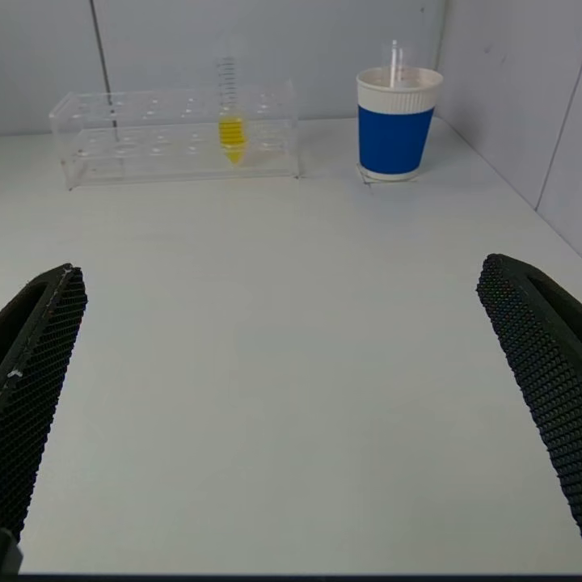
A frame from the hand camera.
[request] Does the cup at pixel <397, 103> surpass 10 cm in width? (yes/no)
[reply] no
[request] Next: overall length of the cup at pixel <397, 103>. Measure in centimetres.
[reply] 10.4 cm or so.
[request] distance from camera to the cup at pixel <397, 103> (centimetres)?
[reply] 45.8 cm or so.
